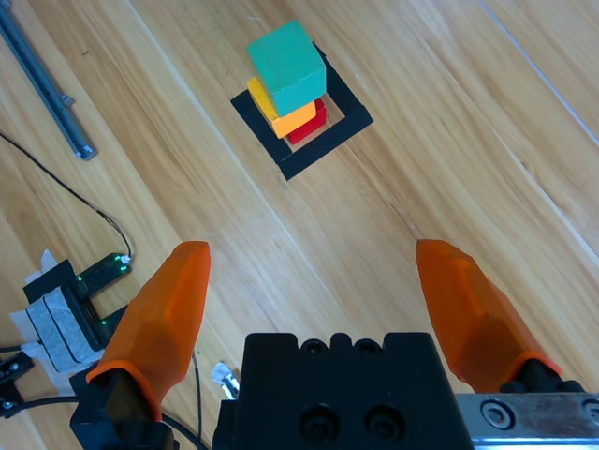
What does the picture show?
A gripper with two orange fingers faces a wooden surface where a stack of colored blocks sits within a black square outline, with cables and electronics off to the left.
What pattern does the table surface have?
It has a light brown wood grain pattern.
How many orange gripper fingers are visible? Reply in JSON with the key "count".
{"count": 2}
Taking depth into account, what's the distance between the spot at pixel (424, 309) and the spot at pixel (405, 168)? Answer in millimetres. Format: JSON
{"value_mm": 134}
